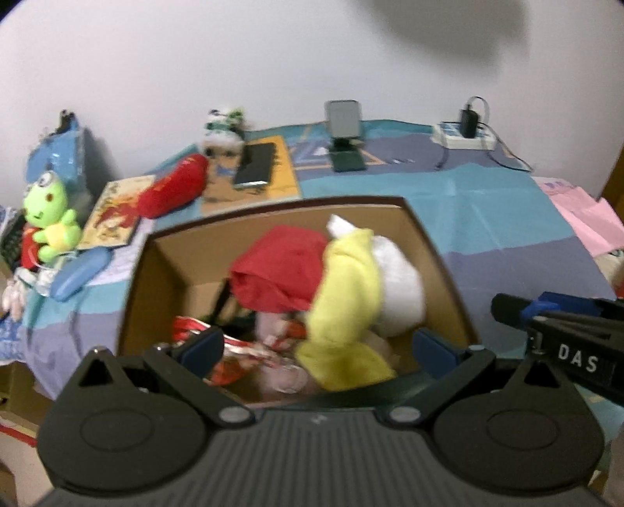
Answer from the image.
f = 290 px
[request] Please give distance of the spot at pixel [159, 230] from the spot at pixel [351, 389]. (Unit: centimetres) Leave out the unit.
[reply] 26.4
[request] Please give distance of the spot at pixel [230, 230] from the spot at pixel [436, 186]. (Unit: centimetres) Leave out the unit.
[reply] 37.9
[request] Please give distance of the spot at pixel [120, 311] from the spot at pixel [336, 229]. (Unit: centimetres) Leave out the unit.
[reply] 34.2
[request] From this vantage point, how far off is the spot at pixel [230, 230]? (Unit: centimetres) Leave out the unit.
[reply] 32.5
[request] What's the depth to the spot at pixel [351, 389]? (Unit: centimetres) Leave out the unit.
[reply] 18.5
